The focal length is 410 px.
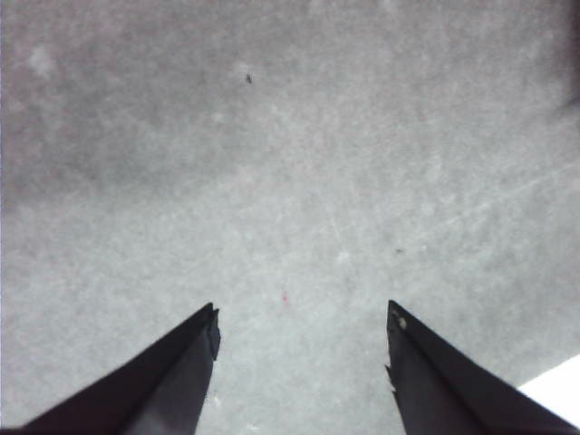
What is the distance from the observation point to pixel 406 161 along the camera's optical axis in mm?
216

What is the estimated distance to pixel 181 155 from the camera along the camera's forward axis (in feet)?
0.61

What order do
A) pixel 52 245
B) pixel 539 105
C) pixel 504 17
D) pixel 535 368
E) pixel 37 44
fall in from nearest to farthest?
pixel 37 44
pixel 52 245
pixel 504 17
pixel 539 105
pixel 535 368

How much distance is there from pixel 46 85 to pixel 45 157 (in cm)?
2.9

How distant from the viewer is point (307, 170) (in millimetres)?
204

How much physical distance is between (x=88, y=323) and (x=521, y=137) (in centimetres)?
24.6

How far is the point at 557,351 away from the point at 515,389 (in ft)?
0.85

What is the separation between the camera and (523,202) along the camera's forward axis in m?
0.24

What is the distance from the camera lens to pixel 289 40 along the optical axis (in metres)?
0.18

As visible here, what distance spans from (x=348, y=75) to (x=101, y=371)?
19.0 centimetres

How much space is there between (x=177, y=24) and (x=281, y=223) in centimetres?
10.0

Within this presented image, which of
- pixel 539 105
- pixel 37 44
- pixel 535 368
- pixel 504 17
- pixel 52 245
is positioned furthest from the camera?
pixel 535 368

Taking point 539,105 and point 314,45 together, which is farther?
point 539,105

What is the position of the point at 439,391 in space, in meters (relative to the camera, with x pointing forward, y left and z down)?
(0.085, -0.028, 0.036)

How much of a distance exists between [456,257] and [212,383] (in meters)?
0.16

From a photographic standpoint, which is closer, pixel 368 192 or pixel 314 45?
pixel 314 45

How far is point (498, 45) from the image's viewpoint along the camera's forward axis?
0.21 meters

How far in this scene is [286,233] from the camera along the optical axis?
212 millimetres

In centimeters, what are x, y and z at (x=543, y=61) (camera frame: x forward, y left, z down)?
(21.9, -12.8, -8.3)

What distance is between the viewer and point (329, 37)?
0.19 meters

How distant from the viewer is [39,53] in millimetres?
161

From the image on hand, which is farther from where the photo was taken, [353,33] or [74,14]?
[353,33]

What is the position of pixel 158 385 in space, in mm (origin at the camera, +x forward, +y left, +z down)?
(81, 28, 33)
